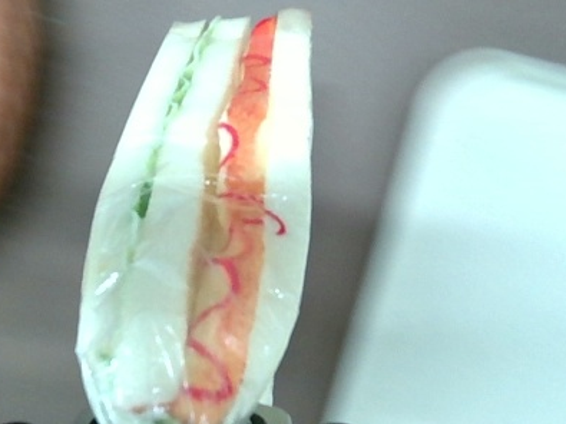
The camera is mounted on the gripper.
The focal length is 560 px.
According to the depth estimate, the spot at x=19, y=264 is 28 centimetres from the camera.
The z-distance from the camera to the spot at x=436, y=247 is 29 centimetres.
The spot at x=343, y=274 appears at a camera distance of 29 centimetres.
